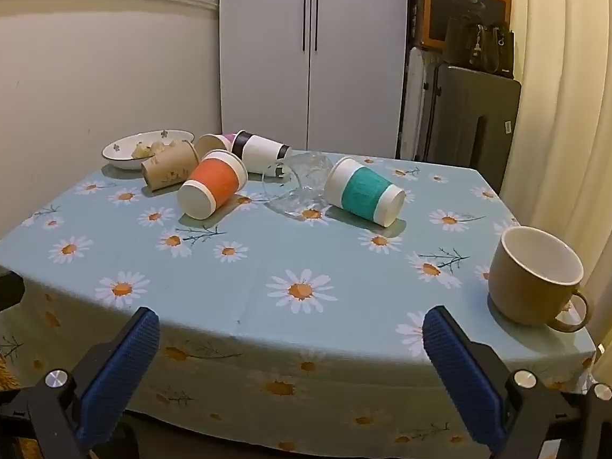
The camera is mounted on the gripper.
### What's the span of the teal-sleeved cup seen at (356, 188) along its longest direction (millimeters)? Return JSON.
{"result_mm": 103}

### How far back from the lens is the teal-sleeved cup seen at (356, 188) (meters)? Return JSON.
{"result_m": 0.41}

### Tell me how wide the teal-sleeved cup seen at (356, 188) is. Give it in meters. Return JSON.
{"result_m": 0.06}

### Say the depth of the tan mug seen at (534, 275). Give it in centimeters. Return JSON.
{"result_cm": 22}

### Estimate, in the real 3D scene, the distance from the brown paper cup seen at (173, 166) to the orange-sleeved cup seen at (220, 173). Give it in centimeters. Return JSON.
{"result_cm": 12}

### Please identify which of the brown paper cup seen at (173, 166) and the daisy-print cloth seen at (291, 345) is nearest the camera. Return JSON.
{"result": "daisy-print cloth"}

